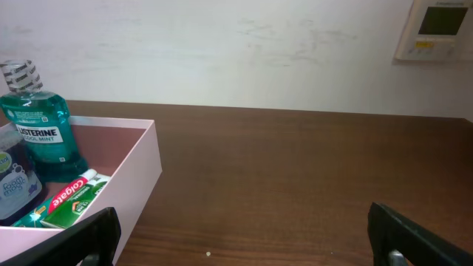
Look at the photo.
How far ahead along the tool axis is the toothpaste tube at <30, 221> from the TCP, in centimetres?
That'd be 13 centimetres.
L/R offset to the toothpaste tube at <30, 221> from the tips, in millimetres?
231 millimetres to the left.
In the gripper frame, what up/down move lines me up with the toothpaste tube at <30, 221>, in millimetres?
Move 132 millimetres down.
